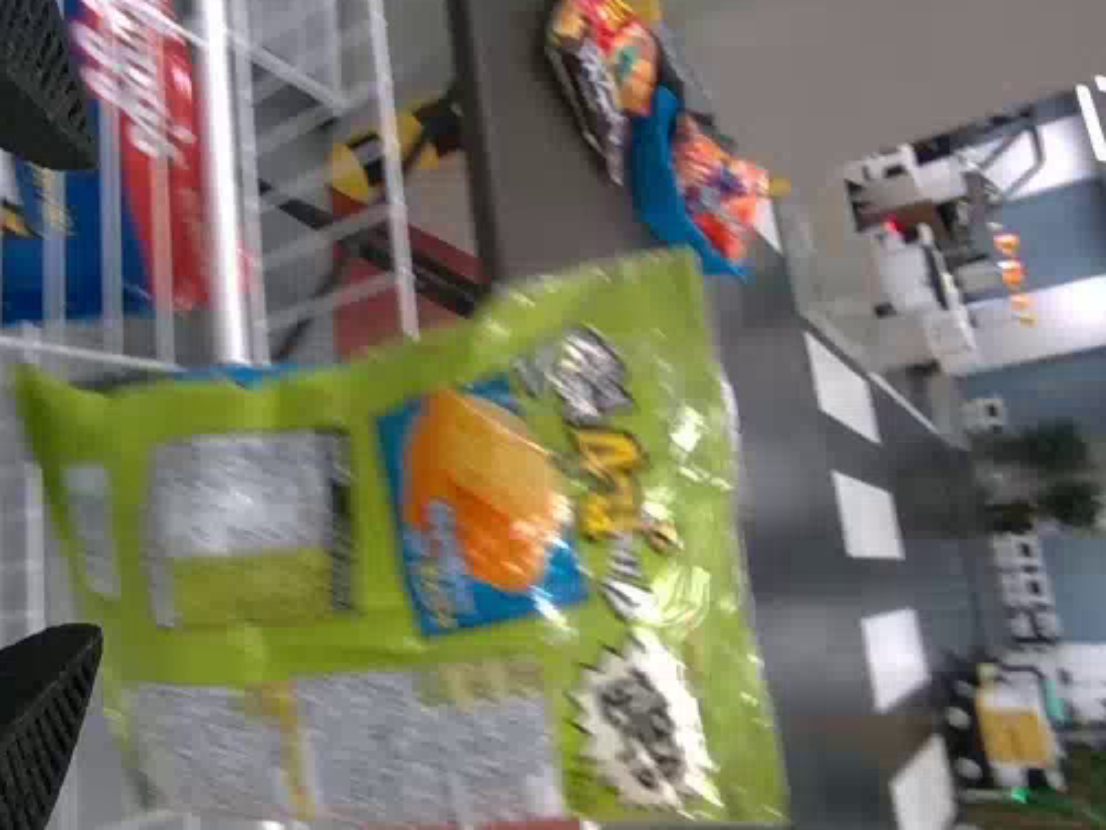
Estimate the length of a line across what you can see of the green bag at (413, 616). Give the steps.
True span ~ 13.7 cm
Edges: (364, 353), (452, 822)
Span in pixels = sqrt((452 - 364)**2 + (822 - 353)**2) = 477 px
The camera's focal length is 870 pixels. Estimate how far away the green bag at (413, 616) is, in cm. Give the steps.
Depth = focal length * true span / span in pixels = 870 * 13.7 / 477 = 25.0 cm
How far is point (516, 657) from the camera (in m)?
0.236
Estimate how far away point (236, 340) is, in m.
0.370
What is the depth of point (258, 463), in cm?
25.5
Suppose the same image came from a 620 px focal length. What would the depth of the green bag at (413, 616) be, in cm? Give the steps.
Depth = focal length * true span / span in pixels = 620 * 13.7 / 477 = 17.8 cm
